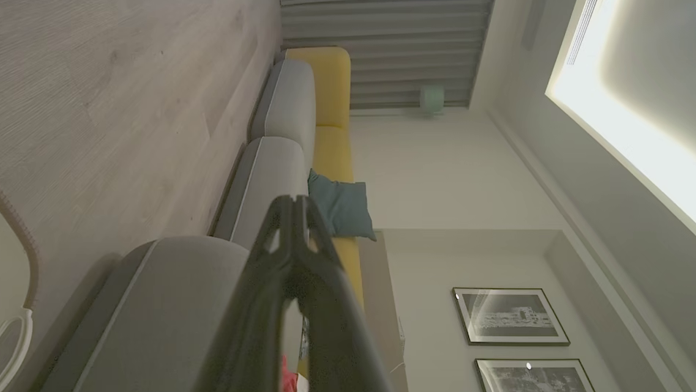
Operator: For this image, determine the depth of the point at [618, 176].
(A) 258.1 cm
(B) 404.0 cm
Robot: (A)
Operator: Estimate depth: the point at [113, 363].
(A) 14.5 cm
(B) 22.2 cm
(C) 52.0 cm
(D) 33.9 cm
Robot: (C)
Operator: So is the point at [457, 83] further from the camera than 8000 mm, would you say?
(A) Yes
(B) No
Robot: (B)
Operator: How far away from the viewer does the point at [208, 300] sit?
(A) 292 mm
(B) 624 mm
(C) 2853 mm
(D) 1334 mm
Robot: (B)
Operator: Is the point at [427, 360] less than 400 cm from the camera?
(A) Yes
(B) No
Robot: (A)
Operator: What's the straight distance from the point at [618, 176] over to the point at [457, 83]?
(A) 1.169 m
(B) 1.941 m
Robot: (B)
